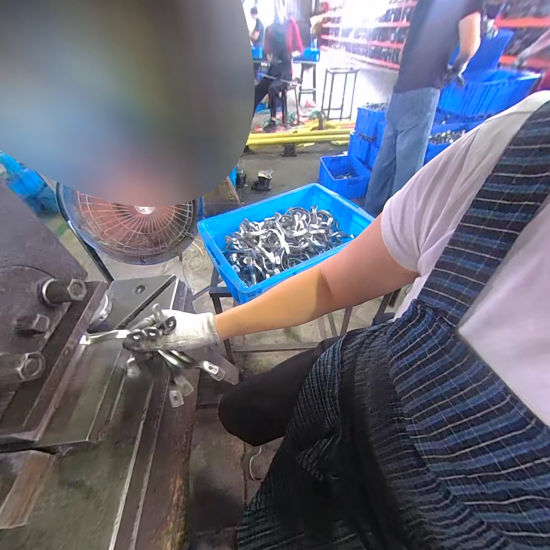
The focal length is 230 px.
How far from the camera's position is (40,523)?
0.811ft

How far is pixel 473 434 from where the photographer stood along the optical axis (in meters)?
0.180

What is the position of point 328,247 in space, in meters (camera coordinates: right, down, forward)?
(0.177, -0.091, 0.767)

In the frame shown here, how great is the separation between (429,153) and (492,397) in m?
1.788

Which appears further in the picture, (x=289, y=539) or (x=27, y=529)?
(x=289, y=539)

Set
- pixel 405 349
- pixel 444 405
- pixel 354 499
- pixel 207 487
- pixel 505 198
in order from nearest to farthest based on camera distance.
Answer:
pixel 505 198
pixel 444 405
pixel 405 349
pixel 354 499
pixel 207 487

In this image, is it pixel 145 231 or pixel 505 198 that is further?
pixel 145 231

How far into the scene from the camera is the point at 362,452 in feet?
1.187

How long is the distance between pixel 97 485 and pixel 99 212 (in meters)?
0.772

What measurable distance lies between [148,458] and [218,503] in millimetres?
731

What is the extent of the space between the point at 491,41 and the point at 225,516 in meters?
2.630

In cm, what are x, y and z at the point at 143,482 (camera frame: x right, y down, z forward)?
(-16.6, 26.1, 29.4)

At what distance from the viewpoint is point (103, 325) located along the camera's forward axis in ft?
1.370

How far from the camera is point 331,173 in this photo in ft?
6.973

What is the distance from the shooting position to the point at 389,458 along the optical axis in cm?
31.1

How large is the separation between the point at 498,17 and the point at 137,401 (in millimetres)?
2239

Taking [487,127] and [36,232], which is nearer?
[487,127]

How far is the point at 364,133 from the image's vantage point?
2071 mm

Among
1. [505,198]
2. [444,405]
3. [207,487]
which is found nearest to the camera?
[505,198]

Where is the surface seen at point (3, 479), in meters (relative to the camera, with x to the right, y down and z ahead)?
(-0.283, 0.212, 0.242)

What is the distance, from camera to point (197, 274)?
1.523m

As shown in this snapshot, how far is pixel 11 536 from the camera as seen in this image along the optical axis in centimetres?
24.3

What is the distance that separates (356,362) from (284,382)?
156mm
